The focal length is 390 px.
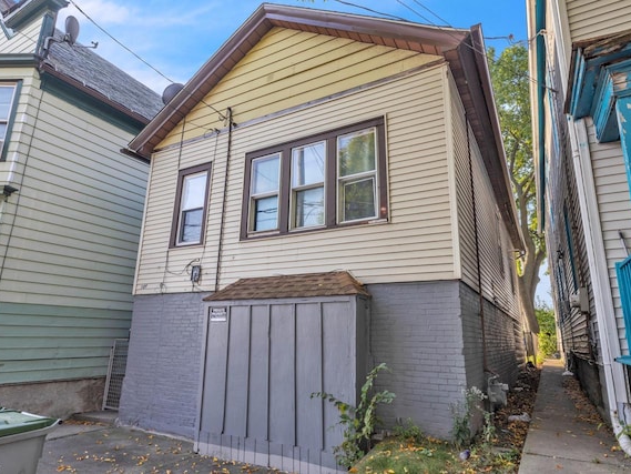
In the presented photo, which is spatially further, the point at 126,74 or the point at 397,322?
the point at 126,74

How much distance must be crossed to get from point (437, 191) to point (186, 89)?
593 cm

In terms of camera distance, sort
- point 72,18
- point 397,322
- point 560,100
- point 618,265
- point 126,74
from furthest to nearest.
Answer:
point 126,74 > point 72,18 > point 560,100 > point 397,322 > point 618,265

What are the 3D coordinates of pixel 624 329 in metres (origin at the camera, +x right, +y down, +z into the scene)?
(3.50, 1.04, 4.54)

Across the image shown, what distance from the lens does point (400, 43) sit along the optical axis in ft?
20.7

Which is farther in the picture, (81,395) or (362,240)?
(81,395)

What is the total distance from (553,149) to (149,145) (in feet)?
31.3

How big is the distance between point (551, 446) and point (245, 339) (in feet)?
13.1

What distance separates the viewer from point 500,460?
4253 mm

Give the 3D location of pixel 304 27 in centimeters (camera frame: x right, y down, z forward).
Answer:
(-21, -393, 738)

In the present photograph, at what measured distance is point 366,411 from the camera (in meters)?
4.86

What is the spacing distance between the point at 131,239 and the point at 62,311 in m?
2.41

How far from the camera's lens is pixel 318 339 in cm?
526

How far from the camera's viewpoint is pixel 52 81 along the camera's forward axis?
8671 millimetres

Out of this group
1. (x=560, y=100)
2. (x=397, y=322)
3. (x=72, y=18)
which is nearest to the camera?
(x=397, y=322)

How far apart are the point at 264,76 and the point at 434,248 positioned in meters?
4.98

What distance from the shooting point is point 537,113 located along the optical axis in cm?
1115

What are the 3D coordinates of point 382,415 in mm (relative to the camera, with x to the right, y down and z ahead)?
(863, 2322, 5144)

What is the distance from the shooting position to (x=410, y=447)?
4603mm

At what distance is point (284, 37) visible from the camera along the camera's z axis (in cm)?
777

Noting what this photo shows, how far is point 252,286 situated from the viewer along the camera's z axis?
20.8 ft

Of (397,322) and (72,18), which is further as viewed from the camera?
(72,18)

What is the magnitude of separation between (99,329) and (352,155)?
7008 mm
